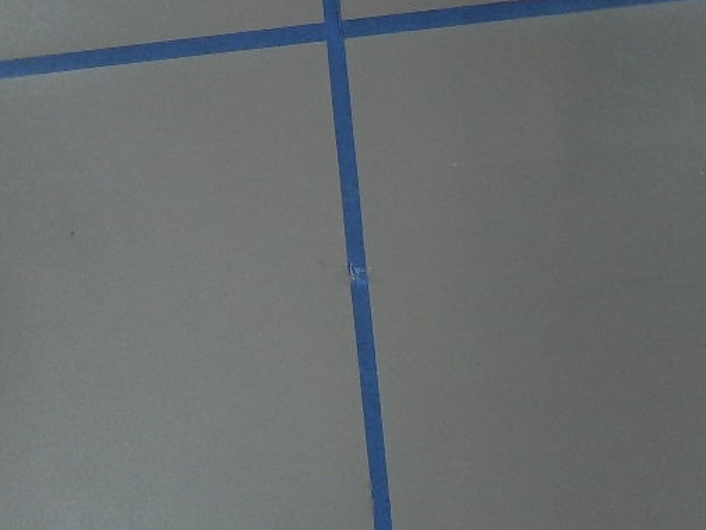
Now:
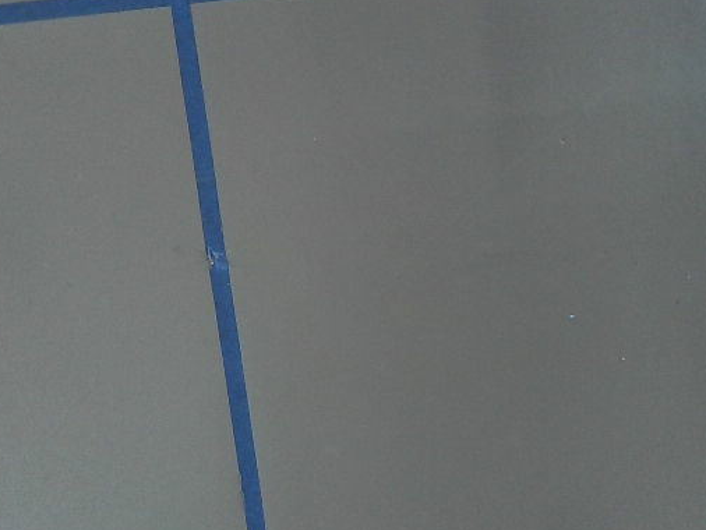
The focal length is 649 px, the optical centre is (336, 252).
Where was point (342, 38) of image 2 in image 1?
[485, 70]
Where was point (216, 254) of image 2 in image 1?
[358, 270]
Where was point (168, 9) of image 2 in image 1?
[323, 43]
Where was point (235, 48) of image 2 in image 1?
[383, 79]
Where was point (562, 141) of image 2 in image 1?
[701, 171]
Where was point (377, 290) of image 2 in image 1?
[510, 311]
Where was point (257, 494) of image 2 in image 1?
[386, 501]
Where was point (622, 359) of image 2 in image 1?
out of view
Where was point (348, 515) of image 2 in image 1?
[472, 528]
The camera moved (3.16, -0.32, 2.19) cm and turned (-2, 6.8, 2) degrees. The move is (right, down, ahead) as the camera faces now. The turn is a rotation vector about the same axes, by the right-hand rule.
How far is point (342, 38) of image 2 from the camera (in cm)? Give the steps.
Match in image 1: (485, 70)
Lens distortion: small
Without the rotation = (485, 70) rotated by (2, -6.8, -2) degrees = (400, 45)
Shift in x = 400 - 342 = 58 px
Pixels from centre = 400 - 336 = 64 px
Depth = (focal length · move right - pixels from centre · move ahead) / shift = (649 · 3.16 - 64 · 2.19) / 58 = (2050.84 - 140.16) / 58 = 1910.68 / 58 = 32.9 cm
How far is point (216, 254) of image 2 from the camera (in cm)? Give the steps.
Match in image 1: (358, 270)
Lens distortion: small
Without the rotation = (358, 270) rotated by (2, -6.8, -2) degrees = (281, 248)
Shift in x = 281 - 216 = 65 px
Pixels from centre = 281 - 336 = -55 px
Depth = (focal length · move right - pixels from centre · move ahead) / shift = (649 · 3.16 - (-55) · 2.19) / 65 = (2050.84 - (-120.45)) / 65 = 2171.29 / 65 = 33.4 cm
